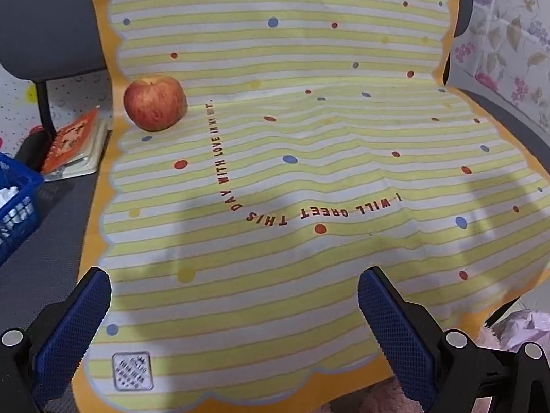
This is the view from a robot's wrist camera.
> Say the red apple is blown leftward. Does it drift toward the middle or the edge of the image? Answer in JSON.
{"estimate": "the edge"}
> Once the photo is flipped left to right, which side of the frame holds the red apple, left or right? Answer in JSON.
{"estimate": "right"}
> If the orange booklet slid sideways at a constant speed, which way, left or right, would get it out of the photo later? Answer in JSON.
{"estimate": "right"}
